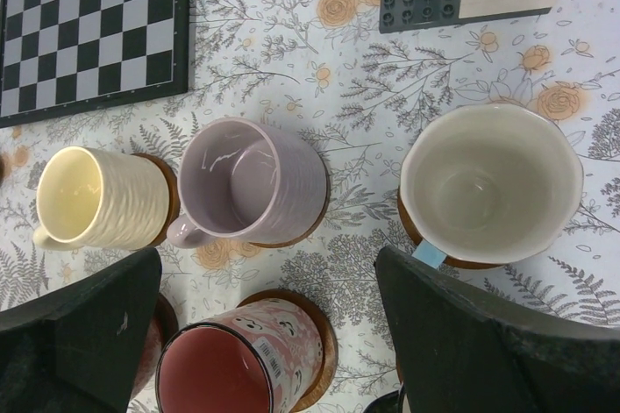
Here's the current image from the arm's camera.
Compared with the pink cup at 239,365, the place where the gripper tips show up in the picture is higher.
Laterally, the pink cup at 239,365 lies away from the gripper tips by 2.2 centimetres to the left.
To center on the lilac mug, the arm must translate left.
